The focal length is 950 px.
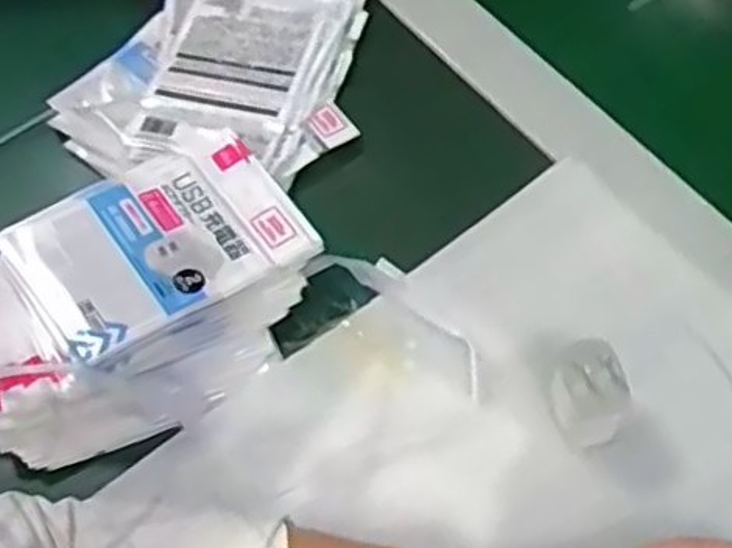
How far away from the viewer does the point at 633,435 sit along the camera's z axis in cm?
50.3

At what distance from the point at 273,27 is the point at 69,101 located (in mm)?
145

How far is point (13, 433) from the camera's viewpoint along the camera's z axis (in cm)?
50.7

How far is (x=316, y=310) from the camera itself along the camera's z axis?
0.557m

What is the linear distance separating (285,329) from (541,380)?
0.149 meters

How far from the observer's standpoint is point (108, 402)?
51.7 cm

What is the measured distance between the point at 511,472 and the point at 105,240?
25.5cm

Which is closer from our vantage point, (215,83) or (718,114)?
(215,83)

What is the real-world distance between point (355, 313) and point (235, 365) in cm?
7.4

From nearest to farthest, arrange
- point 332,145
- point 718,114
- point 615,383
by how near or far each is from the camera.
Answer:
point 615,383, point 332,145, point 718,114

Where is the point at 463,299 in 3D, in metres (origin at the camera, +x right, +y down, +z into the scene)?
(0.056, 0.015, 0.539)

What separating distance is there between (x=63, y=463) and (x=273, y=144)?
22.9cm

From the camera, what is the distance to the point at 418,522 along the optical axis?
0.480m

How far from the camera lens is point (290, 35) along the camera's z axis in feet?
2.118

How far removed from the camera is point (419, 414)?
509mm

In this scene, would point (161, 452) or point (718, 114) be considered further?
point (718, 114)

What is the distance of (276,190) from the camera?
557 mm

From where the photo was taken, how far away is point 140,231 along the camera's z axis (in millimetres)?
536

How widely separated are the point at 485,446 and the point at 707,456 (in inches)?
4.62

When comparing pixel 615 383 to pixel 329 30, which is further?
pixel 329 30

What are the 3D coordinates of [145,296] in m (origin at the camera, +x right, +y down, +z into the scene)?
(-0.118, 0.012, 0.508)

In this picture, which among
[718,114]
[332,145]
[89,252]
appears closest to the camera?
[89,252]

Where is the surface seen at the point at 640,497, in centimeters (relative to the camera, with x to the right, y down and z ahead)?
(14.3, 11.7, 48.9)
